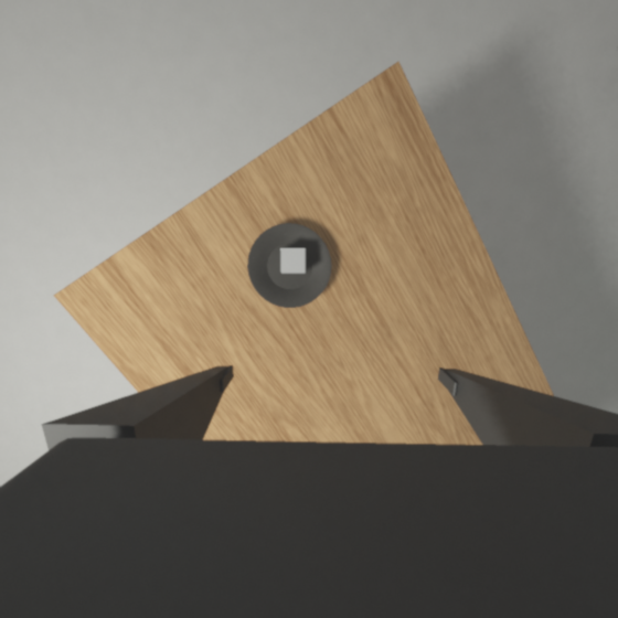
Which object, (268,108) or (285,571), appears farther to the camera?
(268,108)

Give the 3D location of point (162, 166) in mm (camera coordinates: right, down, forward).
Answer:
(-610, -597, 1042)

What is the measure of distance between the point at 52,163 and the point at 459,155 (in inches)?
67.63

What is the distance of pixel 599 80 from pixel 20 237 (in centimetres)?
258.7

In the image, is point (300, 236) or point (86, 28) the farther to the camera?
point (86, 28)

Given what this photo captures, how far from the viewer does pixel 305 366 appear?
0.47m

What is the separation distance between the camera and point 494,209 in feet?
3.81

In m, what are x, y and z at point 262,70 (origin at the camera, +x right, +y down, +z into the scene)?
(-0.188, -0.959, 1.002)

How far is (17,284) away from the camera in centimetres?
109.0

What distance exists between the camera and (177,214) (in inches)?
16.08

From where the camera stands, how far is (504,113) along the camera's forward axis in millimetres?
1089

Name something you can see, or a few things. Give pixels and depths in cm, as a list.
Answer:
- plate (288, 284): 43.7 cm
- cube (292, 260): 39.2 cm

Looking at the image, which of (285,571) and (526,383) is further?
(526,383)

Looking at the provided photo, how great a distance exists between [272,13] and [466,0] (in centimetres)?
78.2

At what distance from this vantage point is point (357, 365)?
0.48m

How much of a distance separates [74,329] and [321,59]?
1.58 meters

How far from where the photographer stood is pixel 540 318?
1278mm

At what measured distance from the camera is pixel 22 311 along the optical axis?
111.2 centimetres
